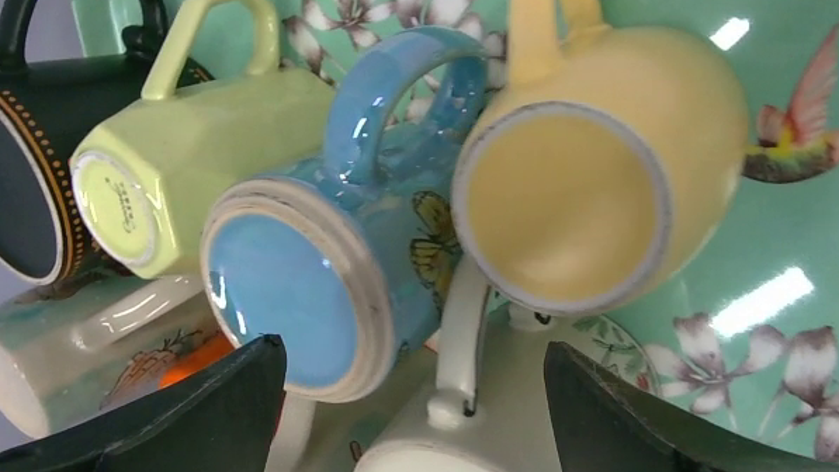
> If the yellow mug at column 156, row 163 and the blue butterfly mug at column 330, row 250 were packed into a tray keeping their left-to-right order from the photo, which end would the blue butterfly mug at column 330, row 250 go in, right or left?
right
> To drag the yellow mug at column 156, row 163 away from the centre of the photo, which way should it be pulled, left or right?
left
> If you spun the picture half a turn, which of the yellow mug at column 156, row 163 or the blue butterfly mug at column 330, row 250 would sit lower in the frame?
the yellow mug
